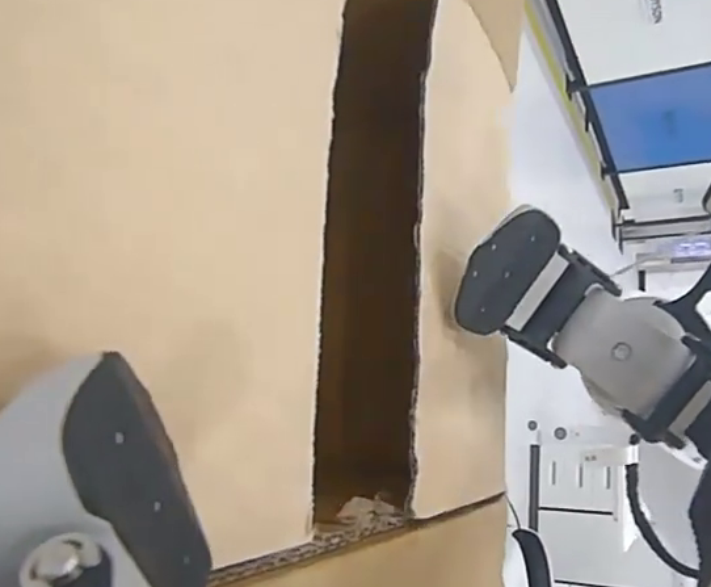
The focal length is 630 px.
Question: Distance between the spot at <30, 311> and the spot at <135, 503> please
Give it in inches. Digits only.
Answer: 1.5

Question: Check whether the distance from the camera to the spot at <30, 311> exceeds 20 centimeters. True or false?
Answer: false

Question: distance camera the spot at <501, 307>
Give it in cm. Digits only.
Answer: 27.5

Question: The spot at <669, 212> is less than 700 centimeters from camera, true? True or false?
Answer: true

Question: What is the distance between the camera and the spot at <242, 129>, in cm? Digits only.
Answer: 16.5

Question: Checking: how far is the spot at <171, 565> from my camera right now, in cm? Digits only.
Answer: 10.0

